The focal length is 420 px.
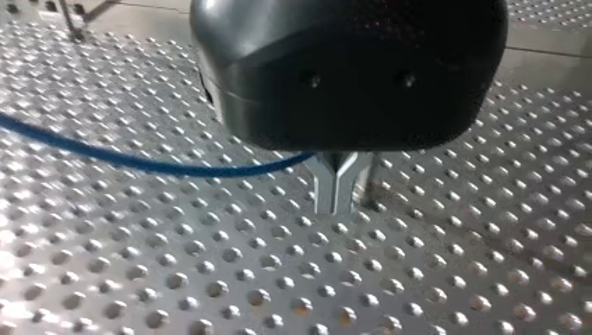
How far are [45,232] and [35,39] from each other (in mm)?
242

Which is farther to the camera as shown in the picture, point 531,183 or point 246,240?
point 531,183

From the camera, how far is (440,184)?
0.255 metres

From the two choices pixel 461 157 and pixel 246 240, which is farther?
pixel 461 157

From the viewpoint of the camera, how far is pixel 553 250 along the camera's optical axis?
8.72 inches

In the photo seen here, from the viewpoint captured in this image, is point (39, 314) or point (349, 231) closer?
point (39, 314)

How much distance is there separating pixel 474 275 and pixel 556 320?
3.8cm

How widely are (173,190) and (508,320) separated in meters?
0.183

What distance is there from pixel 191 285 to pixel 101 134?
5.46 inches

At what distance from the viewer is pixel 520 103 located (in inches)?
12.68

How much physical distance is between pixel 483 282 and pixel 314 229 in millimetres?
86

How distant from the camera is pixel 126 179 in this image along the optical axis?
25.2 centimetres

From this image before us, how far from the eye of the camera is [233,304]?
19.3 cm

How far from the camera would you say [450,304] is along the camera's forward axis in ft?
0.640

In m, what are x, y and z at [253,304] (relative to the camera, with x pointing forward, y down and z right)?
(0.193, 0.058, -0.021)

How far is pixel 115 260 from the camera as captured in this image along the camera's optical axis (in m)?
0.209

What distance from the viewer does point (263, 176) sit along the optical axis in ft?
0.838

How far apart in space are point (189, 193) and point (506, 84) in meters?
0.263

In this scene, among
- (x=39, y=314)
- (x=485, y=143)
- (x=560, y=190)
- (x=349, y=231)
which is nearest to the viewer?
(x=39, y=314)

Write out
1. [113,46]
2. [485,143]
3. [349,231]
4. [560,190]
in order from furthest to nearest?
[113,46], [485,143], [560,190], [349,231]

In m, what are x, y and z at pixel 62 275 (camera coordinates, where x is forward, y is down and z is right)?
(0.201, 0.047, -0.112)

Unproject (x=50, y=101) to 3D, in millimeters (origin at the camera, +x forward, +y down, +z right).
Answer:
(308, -55, -179)

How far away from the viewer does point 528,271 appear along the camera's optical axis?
210 millimetres
